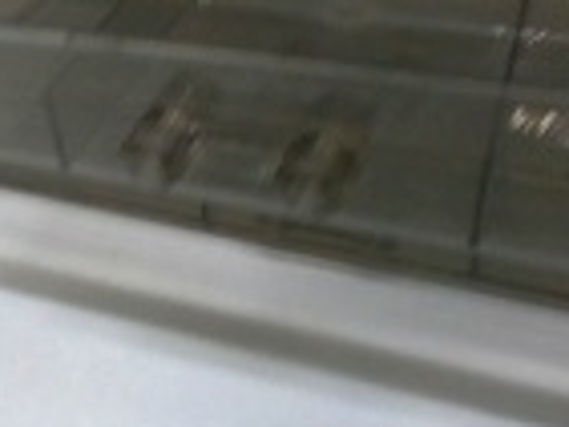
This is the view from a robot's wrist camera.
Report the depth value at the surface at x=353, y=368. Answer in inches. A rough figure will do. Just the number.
8
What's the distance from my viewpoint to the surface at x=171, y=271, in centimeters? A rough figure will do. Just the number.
24
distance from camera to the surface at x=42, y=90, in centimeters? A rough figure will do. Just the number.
15
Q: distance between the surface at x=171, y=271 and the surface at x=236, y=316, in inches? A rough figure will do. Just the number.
1
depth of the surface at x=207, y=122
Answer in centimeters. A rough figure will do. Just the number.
14
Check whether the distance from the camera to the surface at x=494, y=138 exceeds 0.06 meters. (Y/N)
Y.
